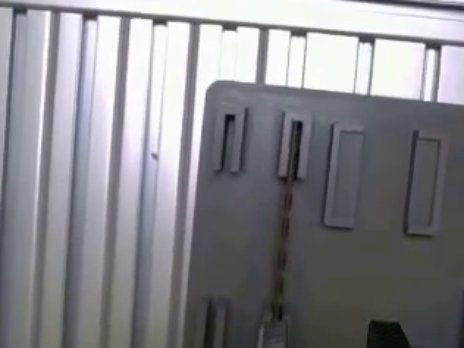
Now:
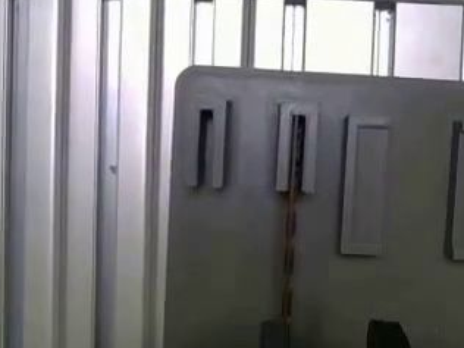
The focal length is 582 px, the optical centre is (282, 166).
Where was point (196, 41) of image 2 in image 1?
[222, 61]
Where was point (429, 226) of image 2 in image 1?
[392, 208]
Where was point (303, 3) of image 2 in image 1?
[304, 35]
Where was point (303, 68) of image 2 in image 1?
[302, 85]
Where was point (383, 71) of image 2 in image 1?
[363, 89]
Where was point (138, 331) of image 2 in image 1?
[169, 278]
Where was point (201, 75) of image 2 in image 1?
[227, 88]
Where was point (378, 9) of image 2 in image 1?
[361, 42]
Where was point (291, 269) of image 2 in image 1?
[287, 236]
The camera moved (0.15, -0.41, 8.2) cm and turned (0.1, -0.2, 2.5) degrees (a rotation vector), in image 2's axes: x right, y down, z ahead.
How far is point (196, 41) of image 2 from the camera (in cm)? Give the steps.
Match in image 1: (222, 61)
Lens distortion: small
Corrected for the turn = (222, 61) rotated by (-0.1, 0.2, -2.5) degrees = (220, 65)
Shift in x = 220 - 196 = 24 px
Pixels from centre = 220 - 282 = -62 px
Depth = (focal length * move right - pixels from centre * move ahead) / shift = (582 * 0.15 - (-62) * 8.2) / 24 = (87.3 - (-508.4)) / 24 = 595.7 / 24 = 24.8 cm
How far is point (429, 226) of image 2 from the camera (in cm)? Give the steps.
Match in image 1: (392, 208)
Lens distortion: small
Corrected for the turn = (392, 208) rotated by (-0.1, 0.2, -2.5) degrees = (396, 204)
Shift in x = 396 - 429 = -33 px
Pixels from centre = 396 - 282 = 114 px
Depth = (focal length * move right - pixels from centre * move ahead) / shift = (582 * 0.15 - 114 * 8.2) / (-33) = (87.3 - 934.8) / (-33) = -847.5 / (-33) = 25.7 cm
